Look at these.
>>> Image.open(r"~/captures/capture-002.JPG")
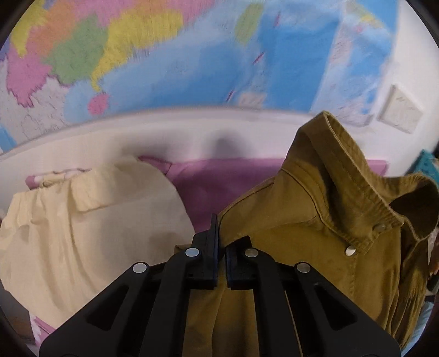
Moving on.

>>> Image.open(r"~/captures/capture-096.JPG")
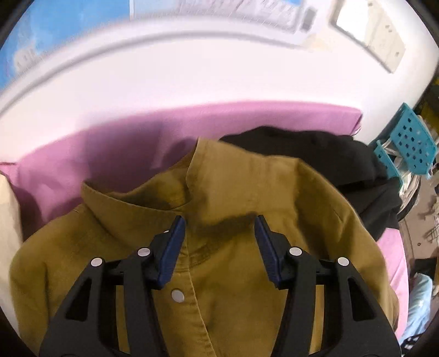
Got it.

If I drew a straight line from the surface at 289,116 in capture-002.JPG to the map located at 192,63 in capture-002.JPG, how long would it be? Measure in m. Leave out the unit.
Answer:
0.142
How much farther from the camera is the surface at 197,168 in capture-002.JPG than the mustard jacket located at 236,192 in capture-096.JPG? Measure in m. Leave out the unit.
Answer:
0.134
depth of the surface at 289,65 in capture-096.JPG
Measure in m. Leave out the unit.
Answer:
0.138
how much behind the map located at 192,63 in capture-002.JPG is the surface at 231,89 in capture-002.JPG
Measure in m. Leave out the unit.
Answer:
0.032
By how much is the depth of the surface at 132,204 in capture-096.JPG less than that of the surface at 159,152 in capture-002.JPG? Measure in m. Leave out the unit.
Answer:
0.106
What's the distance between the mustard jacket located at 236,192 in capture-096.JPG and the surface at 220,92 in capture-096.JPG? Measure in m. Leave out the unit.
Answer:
0.099
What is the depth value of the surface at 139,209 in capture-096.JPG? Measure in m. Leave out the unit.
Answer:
0.116
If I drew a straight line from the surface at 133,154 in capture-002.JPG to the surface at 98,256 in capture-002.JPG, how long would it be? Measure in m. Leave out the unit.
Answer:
0.152
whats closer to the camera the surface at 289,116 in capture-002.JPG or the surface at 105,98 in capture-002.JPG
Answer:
surface at 105,98 in capture-002.JPG
